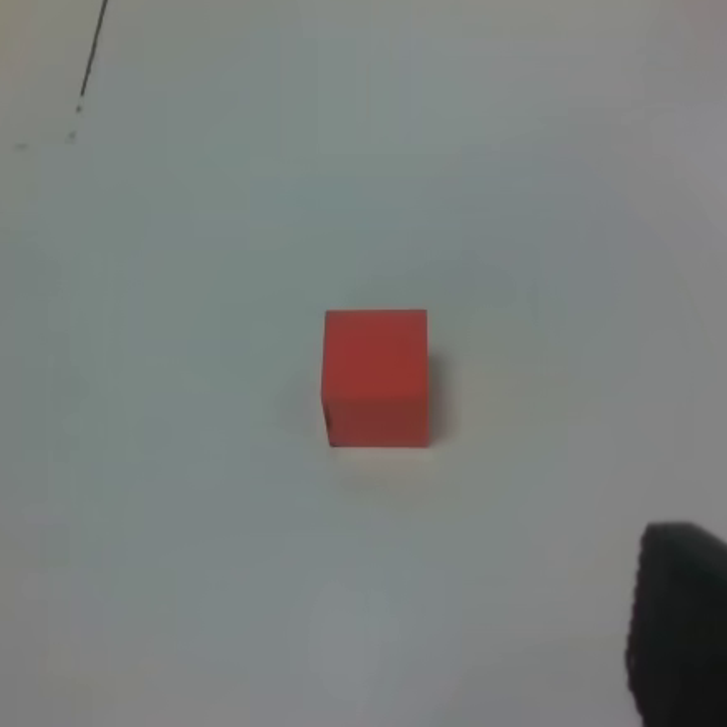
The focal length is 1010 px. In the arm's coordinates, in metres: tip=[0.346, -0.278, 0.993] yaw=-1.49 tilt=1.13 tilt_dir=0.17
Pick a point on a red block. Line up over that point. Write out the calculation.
Red block: pixel (378, 376)
Going straight down, the gripper lands: below the picture
Error right in the picture: about 0.021 m
Error up in the picture: about 0.179 m
Picture right, in the arm's axes = (cos(yaw), sin(yaw)) = (cos(-1.49), sin(-1.49)) = (0.081, -0.997)
Picture up, in the arm's axes = (-sin(yaw), cos(yaw)) = (0.997, 0.081)
Move = error right * picture right + error up * picture up = 0.021 * (0.081, -0.997) + 0.179 * (0.997, 0.081) = (0.180, -0.006) m
New position = tip + move = (0.346, -0.278) + (0.180, -0.006) = (0.526, -0.284) m
Distance to move = sqrt(0.180^2 + (-0.006)^2) = 0.180 m
Lined up to begin with (within 0.02 m)? 0.180 >= 0.02, so no
